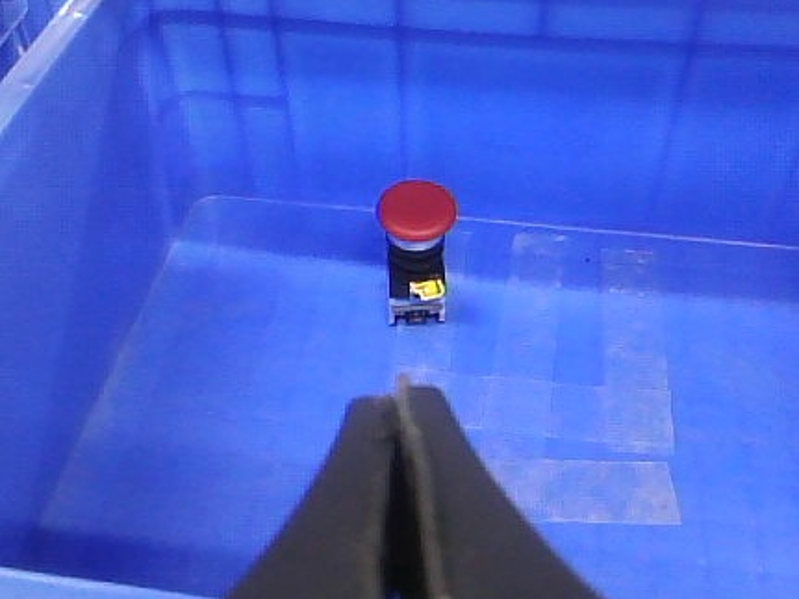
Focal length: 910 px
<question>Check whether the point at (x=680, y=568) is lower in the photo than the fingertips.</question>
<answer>yes</answer>
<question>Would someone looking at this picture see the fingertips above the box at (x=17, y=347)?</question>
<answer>no</answer>
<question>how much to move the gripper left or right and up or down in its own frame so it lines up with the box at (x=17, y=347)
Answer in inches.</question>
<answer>left: 6.0 inches, then down: 4.4 inches</answer>
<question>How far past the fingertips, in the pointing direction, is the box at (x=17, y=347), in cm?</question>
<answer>23.1 centimeters</answer>
